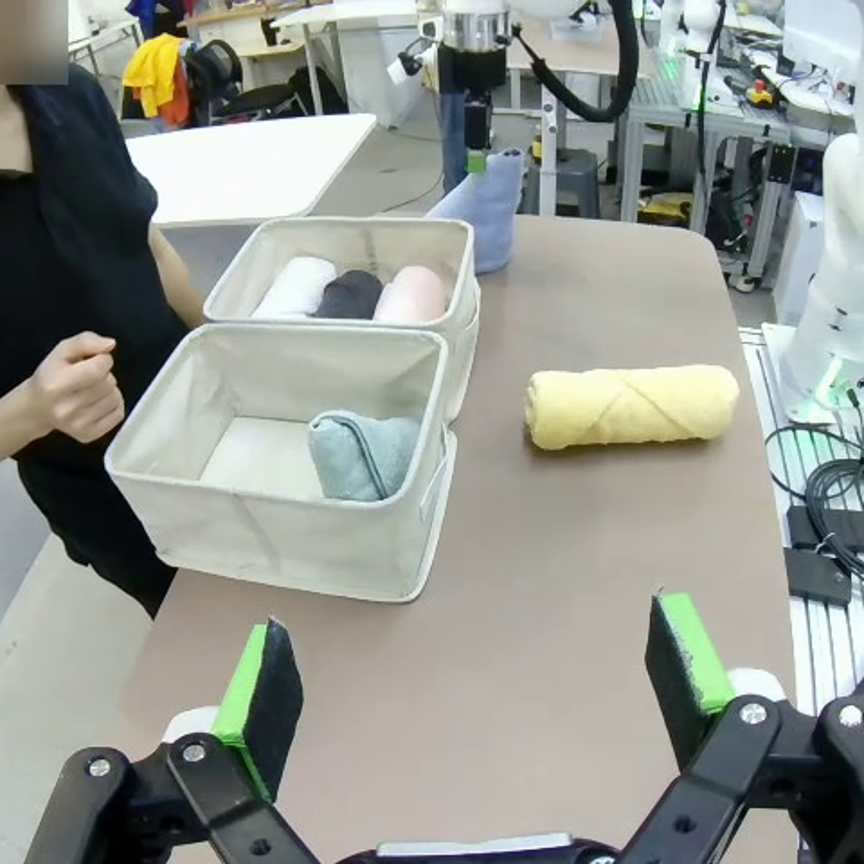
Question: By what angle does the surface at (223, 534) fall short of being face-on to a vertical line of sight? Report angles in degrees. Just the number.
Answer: 90

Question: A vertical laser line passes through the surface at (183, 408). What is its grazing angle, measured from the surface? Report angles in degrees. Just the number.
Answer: 6

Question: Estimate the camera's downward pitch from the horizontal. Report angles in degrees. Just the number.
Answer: 46

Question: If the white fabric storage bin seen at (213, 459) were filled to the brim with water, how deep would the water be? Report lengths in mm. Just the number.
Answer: 135

